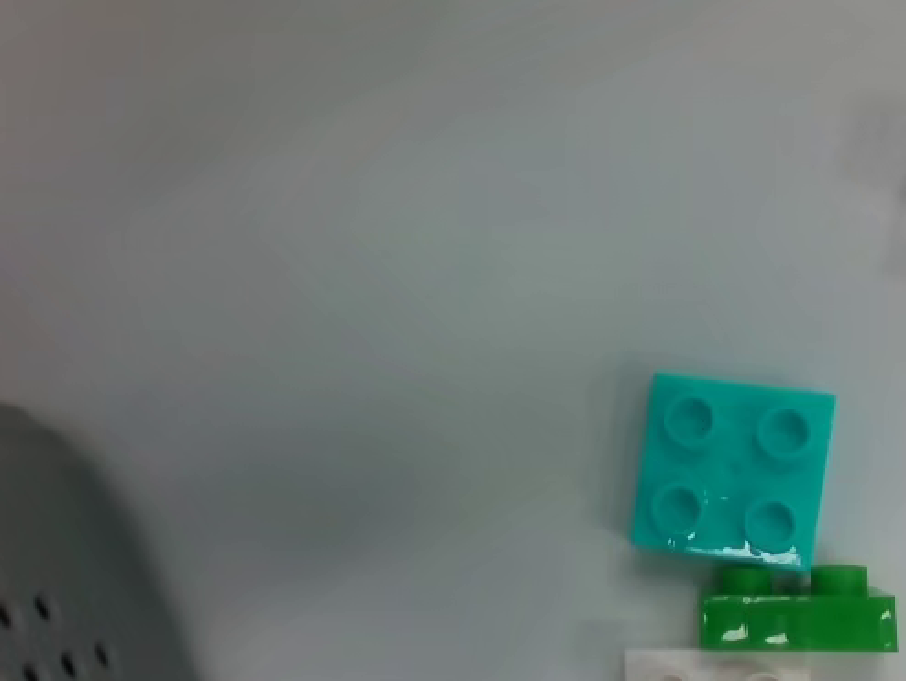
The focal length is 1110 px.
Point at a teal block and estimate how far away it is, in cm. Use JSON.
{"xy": [734, 452], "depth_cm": 19.2}
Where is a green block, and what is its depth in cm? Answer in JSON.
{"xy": [844, 617], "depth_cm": 18.3}
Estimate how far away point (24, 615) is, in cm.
17.2
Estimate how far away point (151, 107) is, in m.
0.224
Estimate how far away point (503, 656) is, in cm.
20.8
